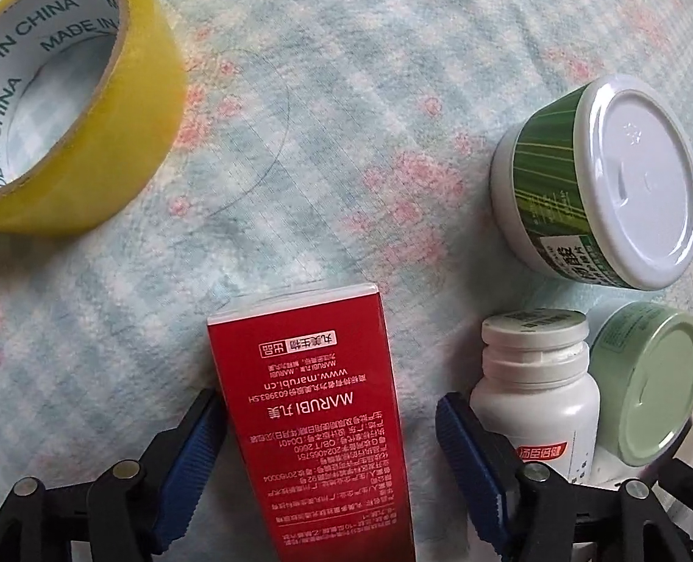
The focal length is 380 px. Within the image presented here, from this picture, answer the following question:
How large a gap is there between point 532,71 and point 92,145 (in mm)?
155

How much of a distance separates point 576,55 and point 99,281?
0.699ft

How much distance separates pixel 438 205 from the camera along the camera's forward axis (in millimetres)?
119

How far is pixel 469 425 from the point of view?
94 millimetres

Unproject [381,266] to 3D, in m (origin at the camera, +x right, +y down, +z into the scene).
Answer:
(0.011, -0.005, 0.116)

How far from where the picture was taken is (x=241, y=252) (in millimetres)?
109

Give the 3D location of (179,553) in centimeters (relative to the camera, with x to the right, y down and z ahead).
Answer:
(-6.7, 10.9, 11.0)

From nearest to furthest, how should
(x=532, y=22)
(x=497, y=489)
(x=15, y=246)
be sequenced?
(x=497, y=489)
(x=15, y=246)
(x=532, y=22)

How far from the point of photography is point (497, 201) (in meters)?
0.120

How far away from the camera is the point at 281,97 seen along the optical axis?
0.108m

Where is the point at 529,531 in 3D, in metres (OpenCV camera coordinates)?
(0.036, 0.048, 0.055)

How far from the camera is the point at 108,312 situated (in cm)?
10.2

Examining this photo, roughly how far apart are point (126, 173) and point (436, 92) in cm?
10.2

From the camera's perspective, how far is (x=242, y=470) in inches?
4.44

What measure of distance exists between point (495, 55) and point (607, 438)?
0.151 meters

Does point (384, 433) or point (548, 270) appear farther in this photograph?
point (548, 270)

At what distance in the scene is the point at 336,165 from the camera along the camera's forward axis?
0.112 meters

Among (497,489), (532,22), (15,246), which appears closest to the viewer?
(497,489)

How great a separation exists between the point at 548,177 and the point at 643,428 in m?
0.105

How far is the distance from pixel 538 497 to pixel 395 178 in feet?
0.321

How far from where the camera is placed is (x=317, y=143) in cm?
11.1

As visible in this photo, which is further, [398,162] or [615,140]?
[398,162]

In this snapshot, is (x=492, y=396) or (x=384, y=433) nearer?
(x=384, y=433)
